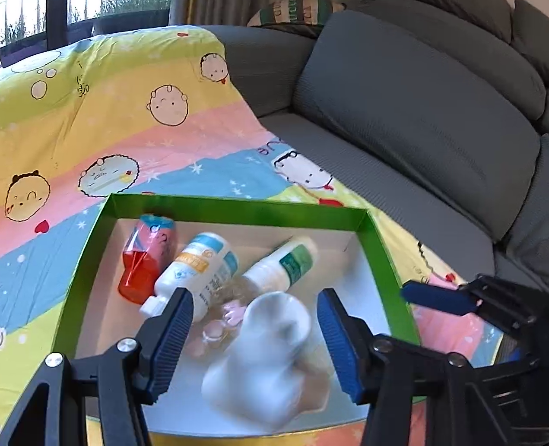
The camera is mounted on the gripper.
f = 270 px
farther from camera (the point at x=412, y=283 vs the point at x=473, y=197) ... point at x=473, y=197
sensor-to-point at x=176, y=209 distance (meters) ... 0.246
est. distance the point at x=412, y=283 to the point at x=195, y=73 (meters) ... 0.506
